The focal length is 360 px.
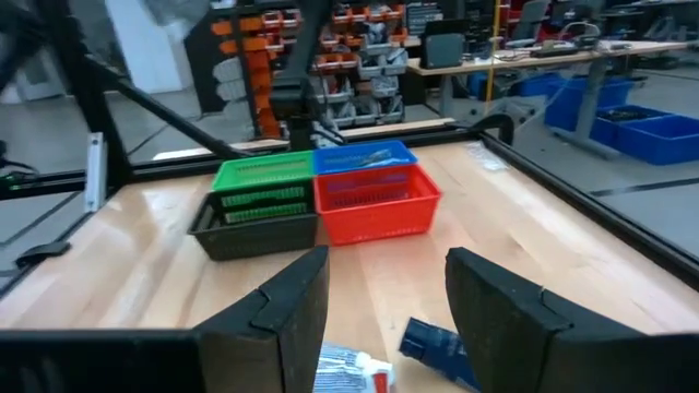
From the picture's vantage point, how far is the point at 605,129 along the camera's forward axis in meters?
2.667

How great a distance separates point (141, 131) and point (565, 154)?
151.89 inches

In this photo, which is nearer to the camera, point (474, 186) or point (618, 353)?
point (618, 353)

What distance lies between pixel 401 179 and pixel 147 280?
34.9 cm

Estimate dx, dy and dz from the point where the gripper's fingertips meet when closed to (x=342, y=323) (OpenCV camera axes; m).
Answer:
(-0.020, 0.097, 0.221)

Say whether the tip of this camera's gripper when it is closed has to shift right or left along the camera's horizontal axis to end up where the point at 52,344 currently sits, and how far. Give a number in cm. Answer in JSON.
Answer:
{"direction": "left", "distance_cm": 4.0}

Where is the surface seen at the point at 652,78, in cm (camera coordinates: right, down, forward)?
(341.3, -138.2, 398.7)

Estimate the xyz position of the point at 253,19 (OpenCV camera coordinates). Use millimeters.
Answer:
(-644, -1185, 2309)

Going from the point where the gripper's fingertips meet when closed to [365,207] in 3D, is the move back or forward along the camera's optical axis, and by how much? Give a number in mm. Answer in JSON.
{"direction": "forward", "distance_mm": 298}

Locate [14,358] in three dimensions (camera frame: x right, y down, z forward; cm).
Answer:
(-3.4, 1.6, 3.5)

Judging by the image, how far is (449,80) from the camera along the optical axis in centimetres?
246.1

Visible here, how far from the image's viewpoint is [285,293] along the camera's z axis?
7.2cm

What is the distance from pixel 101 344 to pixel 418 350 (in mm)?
260

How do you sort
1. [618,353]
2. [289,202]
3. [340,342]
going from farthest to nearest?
[289,202]
[340,342]
[618,353]

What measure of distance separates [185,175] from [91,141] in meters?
0.166

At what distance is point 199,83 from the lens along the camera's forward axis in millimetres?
3698

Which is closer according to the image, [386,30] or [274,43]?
[386,30]

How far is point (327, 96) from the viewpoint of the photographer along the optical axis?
2.241m

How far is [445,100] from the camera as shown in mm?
2543

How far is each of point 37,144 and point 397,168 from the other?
409.9 cm

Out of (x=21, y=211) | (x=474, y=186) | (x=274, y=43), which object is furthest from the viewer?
(x=21, y=211)

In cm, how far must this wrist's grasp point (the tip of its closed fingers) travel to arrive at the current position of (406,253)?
31.4

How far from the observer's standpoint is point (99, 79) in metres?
0.603

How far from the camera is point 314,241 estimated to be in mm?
434

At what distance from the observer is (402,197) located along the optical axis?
52.6cm

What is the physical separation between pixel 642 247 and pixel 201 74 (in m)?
4.012
